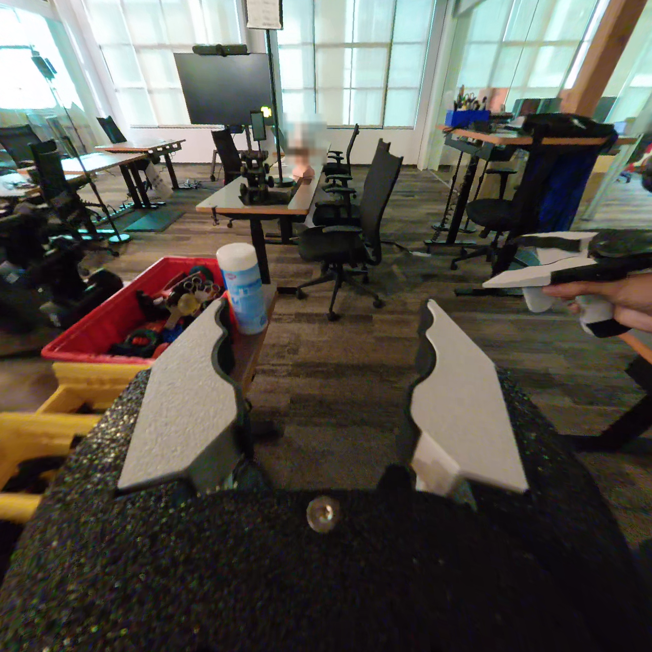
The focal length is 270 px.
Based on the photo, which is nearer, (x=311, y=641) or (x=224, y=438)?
(x=311, y=641)

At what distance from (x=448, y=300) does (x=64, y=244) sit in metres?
2.24

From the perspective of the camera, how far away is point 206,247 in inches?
119.06

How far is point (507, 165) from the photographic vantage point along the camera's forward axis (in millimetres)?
2284

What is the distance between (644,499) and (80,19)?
29.970ft

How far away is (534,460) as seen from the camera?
6.3 cm

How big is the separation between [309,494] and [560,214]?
9.067 feet

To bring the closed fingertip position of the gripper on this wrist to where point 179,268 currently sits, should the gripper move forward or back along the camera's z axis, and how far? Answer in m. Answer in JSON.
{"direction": "forward", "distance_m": 0.685}

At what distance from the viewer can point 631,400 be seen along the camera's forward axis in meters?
1.47

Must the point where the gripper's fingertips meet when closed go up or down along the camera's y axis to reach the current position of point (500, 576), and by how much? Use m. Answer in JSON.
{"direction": "down", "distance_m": 0.054}

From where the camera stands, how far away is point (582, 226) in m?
3.51

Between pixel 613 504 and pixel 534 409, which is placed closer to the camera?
pixel 534 409

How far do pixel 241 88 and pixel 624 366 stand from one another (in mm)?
6402

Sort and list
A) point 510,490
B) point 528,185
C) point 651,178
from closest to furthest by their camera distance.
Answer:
point 510,490, point 651,178, point 528,185

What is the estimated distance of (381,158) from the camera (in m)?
1.82

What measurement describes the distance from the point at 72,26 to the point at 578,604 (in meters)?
8.39

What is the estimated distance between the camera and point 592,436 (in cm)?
127.8

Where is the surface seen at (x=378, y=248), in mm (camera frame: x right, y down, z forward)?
(351, -516, 1819)

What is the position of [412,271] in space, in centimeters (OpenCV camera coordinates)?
(82.1, -51.6, 258.8)

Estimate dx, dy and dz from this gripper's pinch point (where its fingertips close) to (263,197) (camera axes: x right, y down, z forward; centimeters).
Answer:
(-42.6, -85.2, 169.6)

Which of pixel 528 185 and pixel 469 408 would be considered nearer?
pixel 469 408

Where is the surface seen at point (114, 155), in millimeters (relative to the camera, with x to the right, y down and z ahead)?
(-2802, -2262, 3626)

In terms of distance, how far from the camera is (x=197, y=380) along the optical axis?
8.3cm

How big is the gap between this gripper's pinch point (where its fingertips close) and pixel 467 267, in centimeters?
291.4

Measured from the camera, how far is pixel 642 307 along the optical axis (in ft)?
0.94

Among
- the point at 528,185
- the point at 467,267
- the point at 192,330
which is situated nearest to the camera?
the point at 192,330

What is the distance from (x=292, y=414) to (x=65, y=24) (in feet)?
25.78
